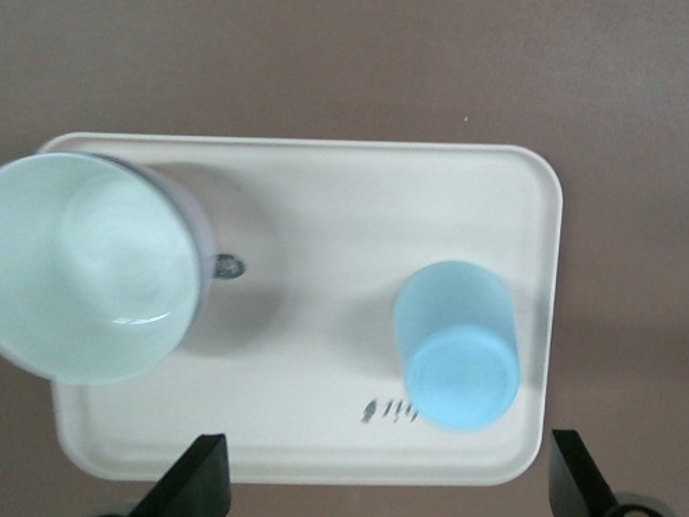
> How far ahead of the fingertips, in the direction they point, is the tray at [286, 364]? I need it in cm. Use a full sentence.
The approach depth from the fingertips to the tray at [286, 364] is about 18 cm.
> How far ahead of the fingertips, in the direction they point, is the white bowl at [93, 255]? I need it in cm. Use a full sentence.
The approach depth from the fingertips to the white bowl at [93, 255] is about 15 cm.
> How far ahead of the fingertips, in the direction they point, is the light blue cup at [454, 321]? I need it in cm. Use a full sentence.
The approach depth from the fingertips to the light blue cup at [454, 321] is about 10 cm.
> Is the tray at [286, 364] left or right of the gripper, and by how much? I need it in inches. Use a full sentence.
I need to move sideways to line up with the tray at [286, 364], and the move is 3 in left.
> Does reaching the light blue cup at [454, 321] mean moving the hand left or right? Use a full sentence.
To line up with the light blue cup at [454, 321], the gripper must shift right.
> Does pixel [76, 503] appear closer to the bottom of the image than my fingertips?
Yes.
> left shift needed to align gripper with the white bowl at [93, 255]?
yes
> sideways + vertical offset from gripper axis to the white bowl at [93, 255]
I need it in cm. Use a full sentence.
Aligning the claw with the white bowl at [93, 255] in gripper coordinates takes 18 cm left and 4 cm up.
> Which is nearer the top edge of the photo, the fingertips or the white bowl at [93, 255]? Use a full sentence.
The white bowl at [93, 255] is closer to the top edge than the fingertips.
